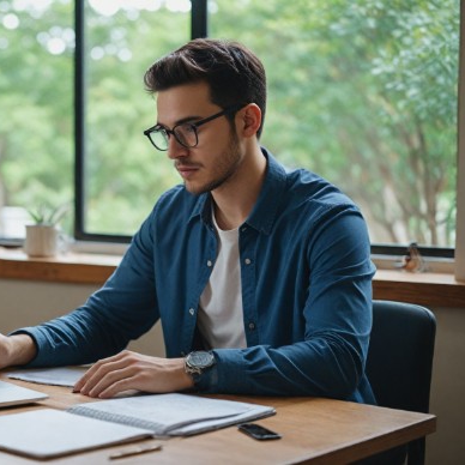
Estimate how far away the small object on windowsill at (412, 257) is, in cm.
285.0
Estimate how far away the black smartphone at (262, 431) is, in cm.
158.1
